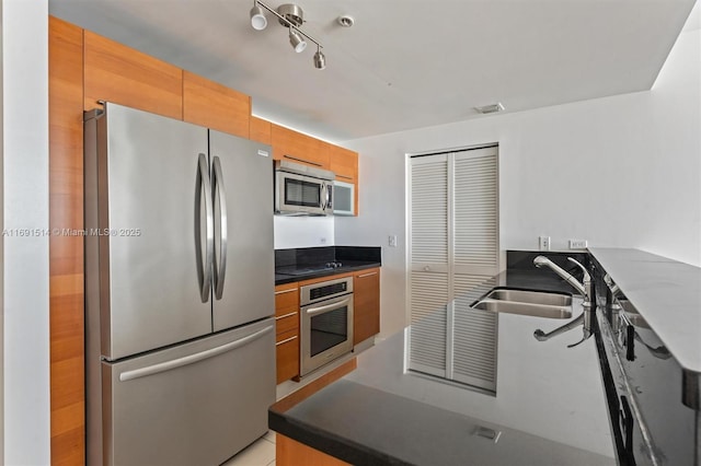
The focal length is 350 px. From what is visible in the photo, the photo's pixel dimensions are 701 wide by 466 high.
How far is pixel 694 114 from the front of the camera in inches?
95.5

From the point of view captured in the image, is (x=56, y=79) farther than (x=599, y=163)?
No

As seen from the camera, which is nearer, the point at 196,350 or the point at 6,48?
the point at 6,48

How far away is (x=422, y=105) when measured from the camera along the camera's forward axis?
2947mm

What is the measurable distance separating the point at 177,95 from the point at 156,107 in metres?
0.15

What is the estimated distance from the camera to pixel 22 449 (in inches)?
50.6

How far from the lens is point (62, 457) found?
143 cm

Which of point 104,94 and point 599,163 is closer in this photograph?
point 104,94

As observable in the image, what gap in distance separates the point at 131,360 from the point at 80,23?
1.65 m

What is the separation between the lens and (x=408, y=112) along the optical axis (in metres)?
3.11

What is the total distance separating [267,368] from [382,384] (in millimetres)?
1525

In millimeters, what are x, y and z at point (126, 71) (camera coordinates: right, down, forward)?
(-1058, -763, 1666)

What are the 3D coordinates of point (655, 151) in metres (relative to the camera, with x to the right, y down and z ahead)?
(2.23, -0.60, 2.58)

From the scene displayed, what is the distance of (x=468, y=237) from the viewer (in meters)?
3.42

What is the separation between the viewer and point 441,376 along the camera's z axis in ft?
2.75

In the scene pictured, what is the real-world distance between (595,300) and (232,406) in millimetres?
1843

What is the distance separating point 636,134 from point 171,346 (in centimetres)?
338

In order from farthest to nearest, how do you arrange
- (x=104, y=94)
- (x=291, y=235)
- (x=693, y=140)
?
(x=291, y=235) > (x=693, y=140) > (x=104, y=94)

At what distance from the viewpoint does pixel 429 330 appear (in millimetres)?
1243

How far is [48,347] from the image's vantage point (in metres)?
1.35

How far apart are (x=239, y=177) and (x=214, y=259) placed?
476 millimetres

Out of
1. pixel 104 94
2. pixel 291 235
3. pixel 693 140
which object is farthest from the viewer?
pixel 291 235

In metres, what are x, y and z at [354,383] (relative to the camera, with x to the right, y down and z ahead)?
(0.01, 0.34, 0.79)
